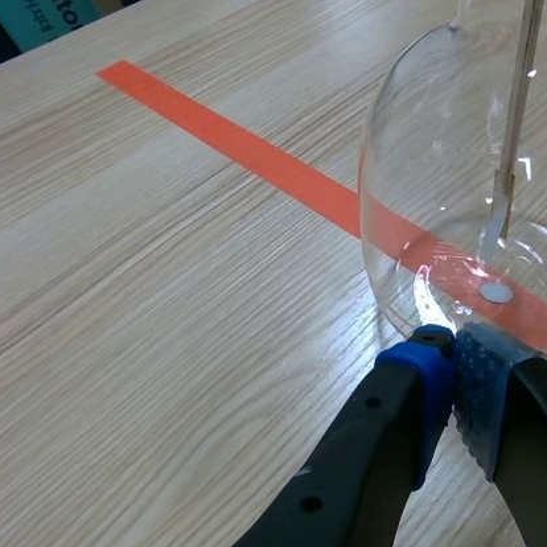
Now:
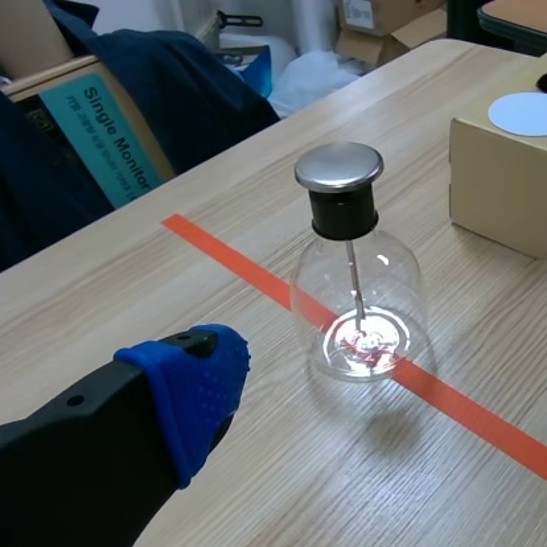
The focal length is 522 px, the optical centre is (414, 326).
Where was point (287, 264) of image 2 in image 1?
[319, 141]
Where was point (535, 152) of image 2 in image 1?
out of view
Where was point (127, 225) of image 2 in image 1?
[38, 77]
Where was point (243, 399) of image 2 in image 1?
[253, 400]
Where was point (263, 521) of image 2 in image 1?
out of view
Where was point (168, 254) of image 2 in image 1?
[107, 123]
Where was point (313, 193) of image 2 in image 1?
out of view
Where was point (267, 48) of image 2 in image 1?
out of view
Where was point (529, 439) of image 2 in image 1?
out of view
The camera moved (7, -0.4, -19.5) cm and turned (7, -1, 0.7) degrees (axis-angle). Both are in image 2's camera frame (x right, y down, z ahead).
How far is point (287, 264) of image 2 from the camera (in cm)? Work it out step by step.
Same point in image 1: (319, 141)
Lens distortion: small
With the camera's turn undone = (319, 141) rotated by (-7, 1, -0.7) degrees = (330, 212)
Parallax in y = 212 - 264 = -52 px
Pixels from centre = 212 - 326 = -114 px
Depth = (focal length × move down - pixels from centre × move ahead) / parallax = (522 × (-0.4) - (-114) × (-19.5)) / (-52) = (-208.8 - 2223) / (-52) = -2431.8 / (-52) = 46.8 cm
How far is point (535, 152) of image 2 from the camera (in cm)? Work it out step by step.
Same point in image 1: out of view, so can't triangulate
Depth by eye ≈ 38.4 cm
